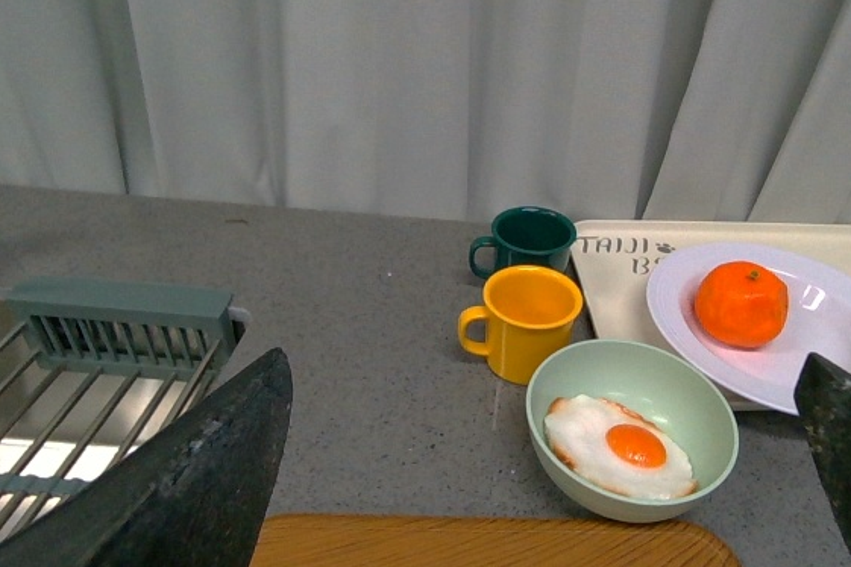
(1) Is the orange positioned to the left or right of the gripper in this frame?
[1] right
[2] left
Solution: [1] right
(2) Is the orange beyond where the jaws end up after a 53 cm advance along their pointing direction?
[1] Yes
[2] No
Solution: [2] No
